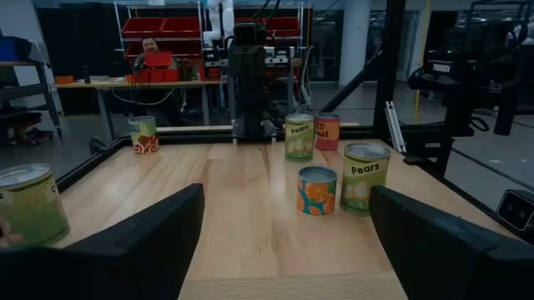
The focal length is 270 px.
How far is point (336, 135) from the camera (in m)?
0.695
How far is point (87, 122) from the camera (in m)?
4.498
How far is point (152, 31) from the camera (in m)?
4.347
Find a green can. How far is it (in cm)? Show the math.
Location: (299, 122)
Edge pixels: (285, 137), (314, 137)
Size in the image = 314 - 285 = 29 px
Physical size ≈ 6.5 cm
Distance from the camera = focal length × physical size / size in the image = 270 × 6.5 / 29 = 60.5 cm
